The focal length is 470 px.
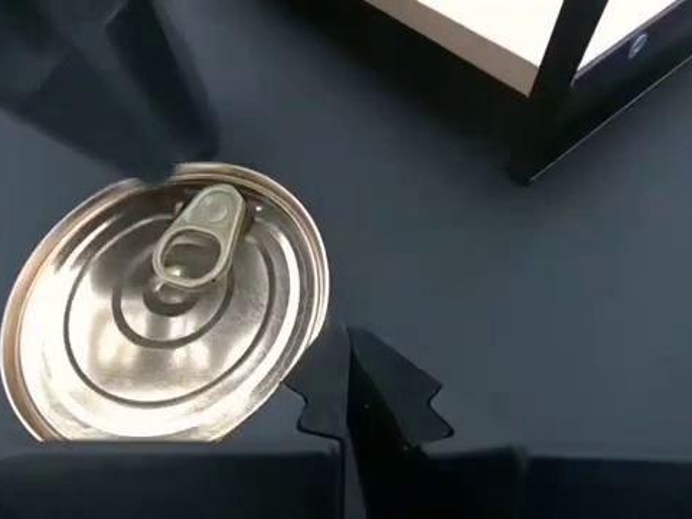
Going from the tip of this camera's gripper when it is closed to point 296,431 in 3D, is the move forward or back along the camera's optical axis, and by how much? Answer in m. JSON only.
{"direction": "back", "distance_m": 0.051}

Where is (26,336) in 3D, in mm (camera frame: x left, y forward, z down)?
(83, 113, 20)

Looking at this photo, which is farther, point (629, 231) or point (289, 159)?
point (289, 159)

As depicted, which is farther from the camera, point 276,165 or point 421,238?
point 276,165

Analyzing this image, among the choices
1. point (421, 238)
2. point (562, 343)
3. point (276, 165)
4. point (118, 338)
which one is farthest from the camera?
point (276, 165)

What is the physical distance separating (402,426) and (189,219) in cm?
8.8

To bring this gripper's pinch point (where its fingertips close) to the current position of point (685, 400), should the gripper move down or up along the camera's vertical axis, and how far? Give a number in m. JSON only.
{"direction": "down", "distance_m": 0.020}

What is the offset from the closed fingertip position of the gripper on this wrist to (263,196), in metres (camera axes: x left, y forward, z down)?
(0.024, 0.022, -0.037)

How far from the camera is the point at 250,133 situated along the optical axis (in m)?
0.20

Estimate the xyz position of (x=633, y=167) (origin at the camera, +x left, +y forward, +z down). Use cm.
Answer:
(-10.5, 18.1, -3.4)

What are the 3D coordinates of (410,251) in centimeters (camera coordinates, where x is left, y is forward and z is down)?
(-2.2, 16.9, -0.3)

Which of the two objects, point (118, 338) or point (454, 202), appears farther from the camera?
point (454, 202)

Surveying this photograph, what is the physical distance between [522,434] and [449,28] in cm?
13.4

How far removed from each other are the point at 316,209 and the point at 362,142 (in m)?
0.04

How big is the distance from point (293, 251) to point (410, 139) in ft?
0.32

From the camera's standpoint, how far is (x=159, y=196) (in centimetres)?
13.3

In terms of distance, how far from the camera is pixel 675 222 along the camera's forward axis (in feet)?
0.55

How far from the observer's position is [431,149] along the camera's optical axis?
7.60 inches

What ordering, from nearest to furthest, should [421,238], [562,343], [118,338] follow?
[118,338]
[562,343]
[421,238]

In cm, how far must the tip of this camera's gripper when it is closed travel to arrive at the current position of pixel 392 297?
5.3

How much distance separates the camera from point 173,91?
0.460 ft

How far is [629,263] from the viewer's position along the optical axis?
0.530ft

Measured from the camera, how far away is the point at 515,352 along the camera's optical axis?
0.487 feet

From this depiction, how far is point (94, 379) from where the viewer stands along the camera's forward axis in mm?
108

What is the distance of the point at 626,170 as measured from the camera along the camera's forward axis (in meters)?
0.18

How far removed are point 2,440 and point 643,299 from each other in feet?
0.69

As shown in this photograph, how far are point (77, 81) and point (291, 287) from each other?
0.07m
